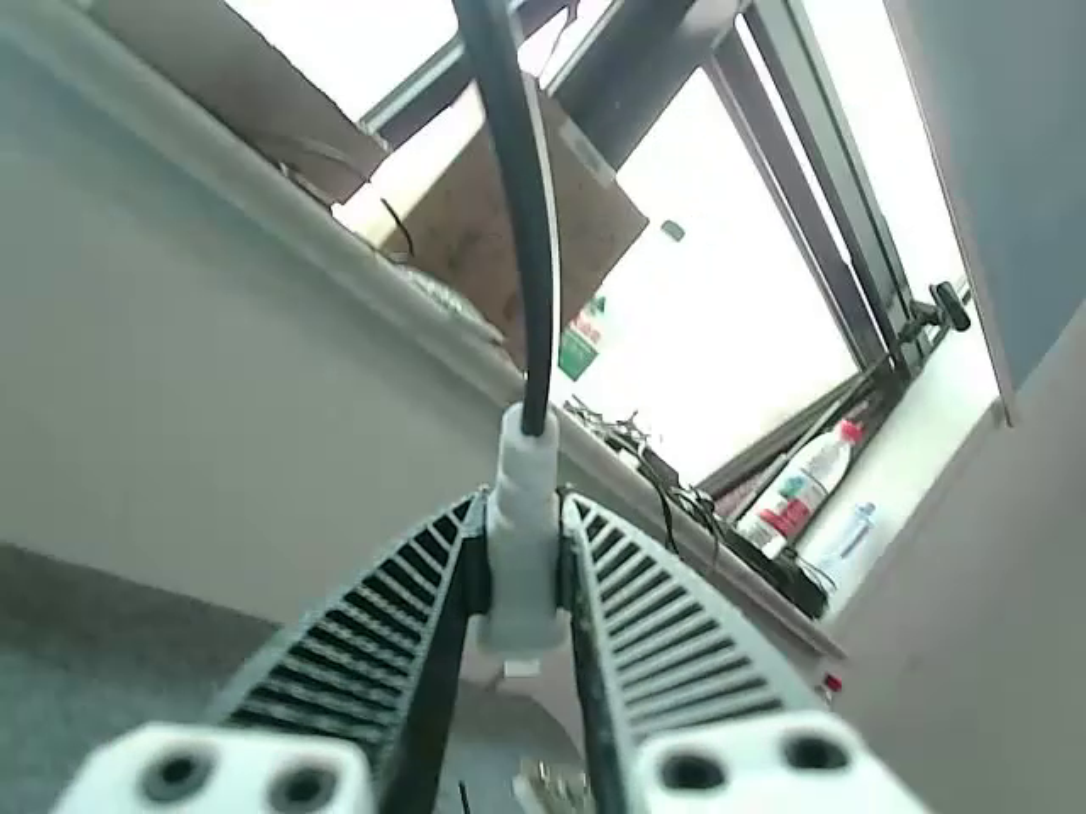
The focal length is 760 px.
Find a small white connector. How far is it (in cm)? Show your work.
Position in the image: (521, 626)
Edges: (487, 531), (559, 531)
Span in the image = 559 - 487 = 72 px
True span: about 1.2 cm
Depth = focal length * true span / span in the image = 760 * 1.2 / 72 = 12.7 cm
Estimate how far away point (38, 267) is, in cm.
39.5
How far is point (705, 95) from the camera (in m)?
0.973
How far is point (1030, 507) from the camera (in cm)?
129.1
